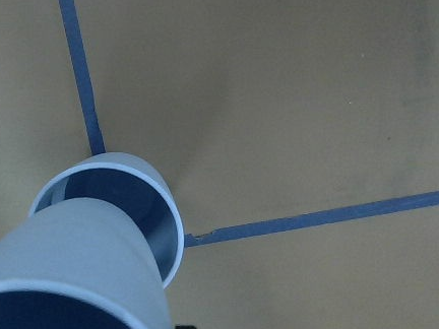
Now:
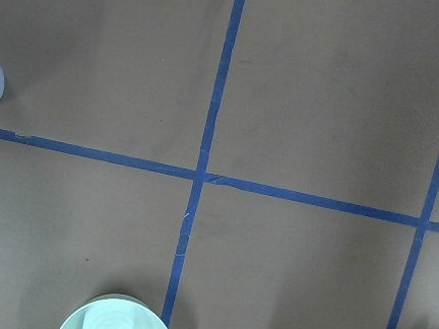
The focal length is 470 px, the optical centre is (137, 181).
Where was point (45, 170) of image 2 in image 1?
[249, 265]
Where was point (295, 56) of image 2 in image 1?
out of view
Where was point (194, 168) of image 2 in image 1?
out of view
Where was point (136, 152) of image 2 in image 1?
[367, 195]
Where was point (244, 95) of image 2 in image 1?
out of view
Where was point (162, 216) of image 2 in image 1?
[432, 264]
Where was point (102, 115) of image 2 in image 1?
[301, 165]
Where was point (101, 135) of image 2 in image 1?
[309, 192]
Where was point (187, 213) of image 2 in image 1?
out of view
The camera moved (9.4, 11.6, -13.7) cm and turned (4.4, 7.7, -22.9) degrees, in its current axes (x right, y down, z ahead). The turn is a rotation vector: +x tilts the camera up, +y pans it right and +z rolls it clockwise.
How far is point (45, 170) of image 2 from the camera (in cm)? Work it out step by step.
Same point in image 1: (249, 265)
Lens distortion: small
Corrected for the turn = (249, 265) rotated by (-4.4, -7.7, 22.9) degrees = (139, 325)
Disparity in y = 325 − 170 = 155 px
Pixels from centre = 325 − 181 = 144 px
Depth = (focal length × move down − pixels from centre × move ahead) / disparity = (470 × 11.6 − 144 × (-13.7)) / 155 = (5452 − (-1972.8)) / 155 = 7424.8 / 155 = 47.9 cm
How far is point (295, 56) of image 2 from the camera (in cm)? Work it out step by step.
Same point in image 1: out of view, so can't triangulate
Estimated depth ≈ 46.1 cm
